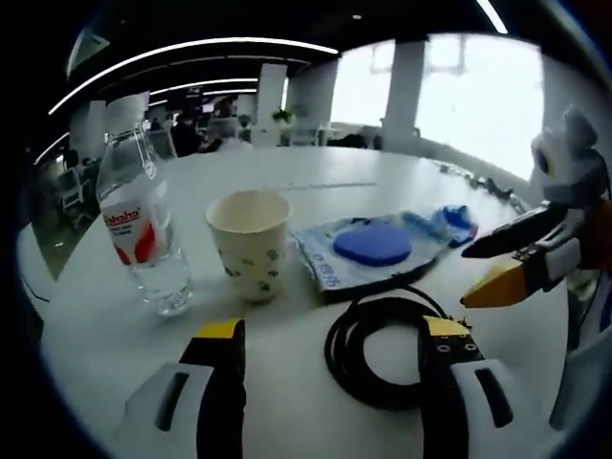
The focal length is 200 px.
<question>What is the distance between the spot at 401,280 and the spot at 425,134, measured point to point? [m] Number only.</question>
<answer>2.838</answer>
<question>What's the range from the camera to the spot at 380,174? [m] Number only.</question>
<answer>0.624</answer>
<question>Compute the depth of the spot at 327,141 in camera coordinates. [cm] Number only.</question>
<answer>275.7</answer>
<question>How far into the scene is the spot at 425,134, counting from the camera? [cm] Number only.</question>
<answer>230.3</answer>
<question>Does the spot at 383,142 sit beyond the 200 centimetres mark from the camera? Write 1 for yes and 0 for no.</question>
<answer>0</answer>
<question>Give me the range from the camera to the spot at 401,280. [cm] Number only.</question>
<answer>21.1</answer>
